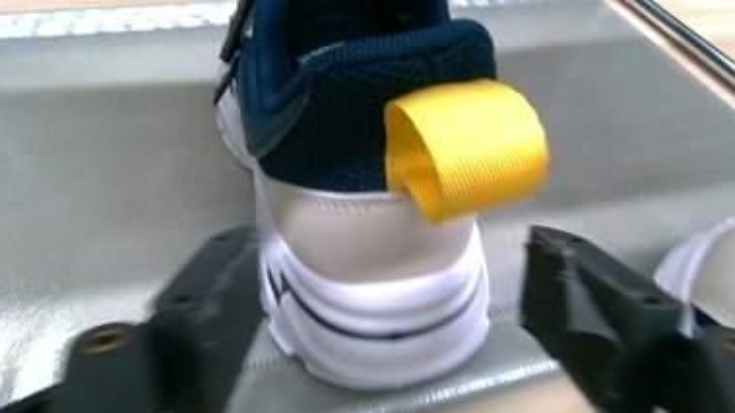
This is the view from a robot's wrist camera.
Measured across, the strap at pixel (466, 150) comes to 3.2 centimetres.
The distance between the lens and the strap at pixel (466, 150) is 8.0 centimetres.
